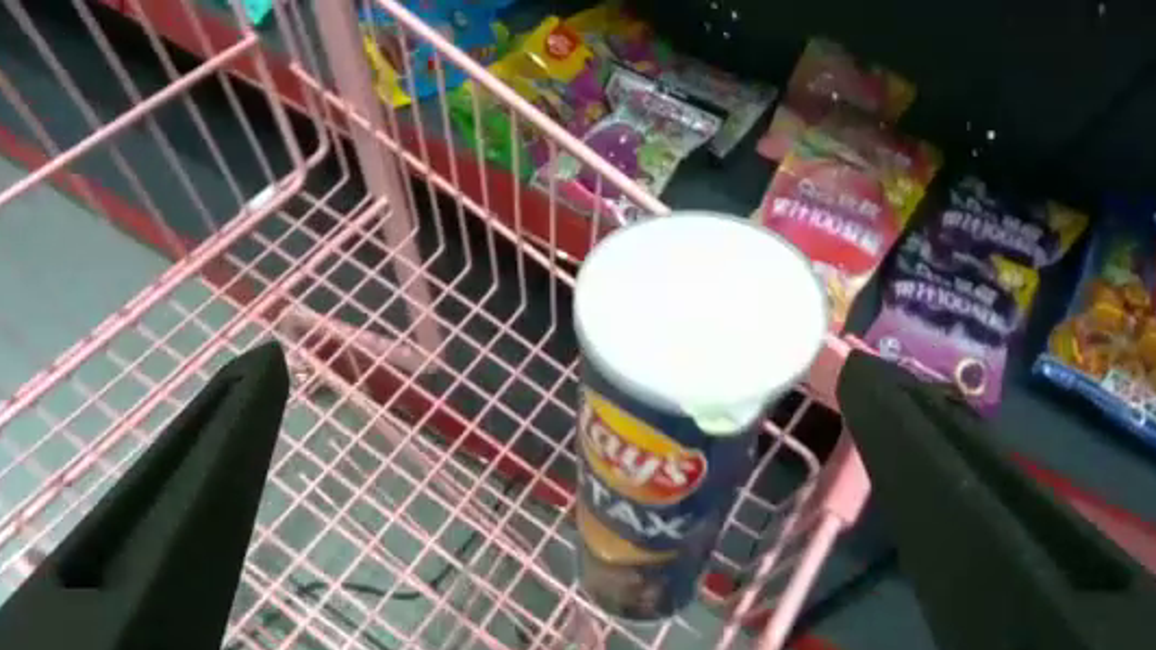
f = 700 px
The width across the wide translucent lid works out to 6.6 centimetres.
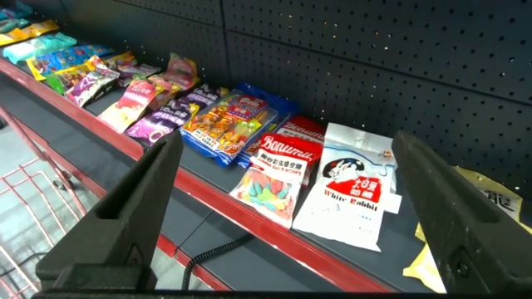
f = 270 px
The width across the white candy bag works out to 12.6 centimetres.
